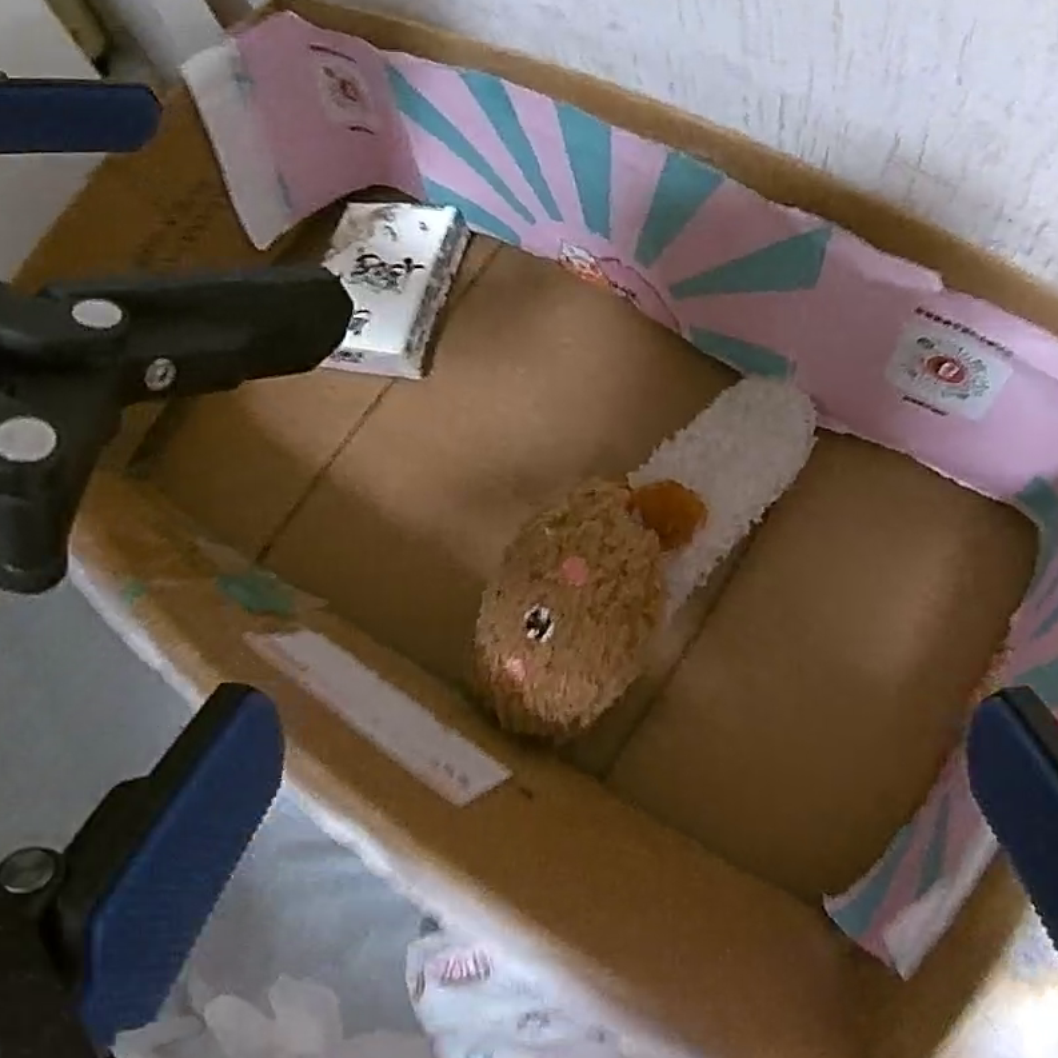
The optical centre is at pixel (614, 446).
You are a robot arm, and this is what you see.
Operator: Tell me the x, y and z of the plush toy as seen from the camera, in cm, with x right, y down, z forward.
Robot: -0.9, 3.5, 19.8
